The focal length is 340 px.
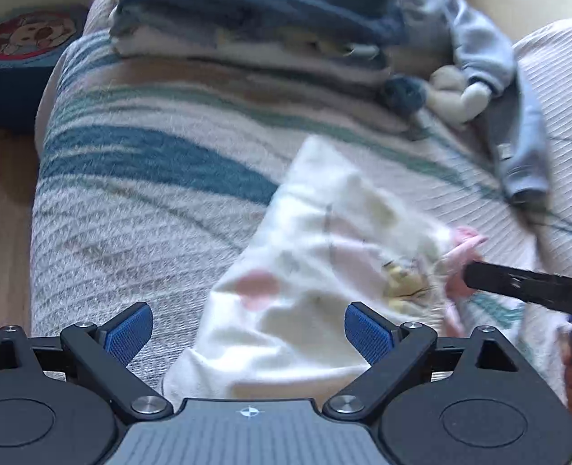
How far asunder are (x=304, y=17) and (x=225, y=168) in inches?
6.89

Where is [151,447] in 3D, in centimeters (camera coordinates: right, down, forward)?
(-2.1, 3.6, 4.5)

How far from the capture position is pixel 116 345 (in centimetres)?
9.8

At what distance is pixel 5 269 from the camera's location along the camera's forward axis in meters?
0.434

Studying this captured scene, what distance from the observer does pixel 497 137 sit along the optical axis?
41.1 centimetres

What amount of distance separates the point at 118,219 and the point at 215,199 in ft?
0.200

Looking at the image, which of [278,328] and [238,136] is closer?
[278,328]

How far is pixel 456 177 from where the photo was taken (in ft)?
1.225

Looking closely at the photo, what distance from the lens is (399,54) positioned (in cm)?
42.9

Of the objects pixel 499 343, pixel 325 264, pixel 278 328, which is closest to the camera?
pixel 499 343

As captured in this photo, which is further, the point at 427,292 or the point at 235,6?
the point at 235,6

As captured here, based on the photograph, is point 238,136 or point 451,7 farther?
point 451,7

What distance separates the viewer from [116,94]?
21.8 centimetres

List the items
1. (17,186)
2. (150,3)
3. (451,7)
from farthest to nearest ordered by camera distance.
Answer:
(17,186) → (451,7) → (150,3)

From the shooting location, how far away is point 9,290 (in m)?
0.424

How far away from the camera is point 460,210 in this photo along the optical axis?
0.348 m

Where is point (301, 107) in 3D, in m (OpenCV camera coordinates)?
(0.016, -0.114, 0.296)

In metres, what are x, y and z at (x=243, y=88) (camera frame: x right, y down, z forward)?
(-0.036, -0.129, 0.281)

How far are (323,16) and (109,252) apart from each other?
27.9cm

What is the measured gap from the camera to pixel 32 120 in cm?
48.1

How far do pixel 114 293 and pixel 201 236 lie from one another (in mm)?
60

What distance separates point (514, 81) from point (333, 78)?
32.1cm

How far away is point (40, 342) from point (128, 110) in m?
0.187
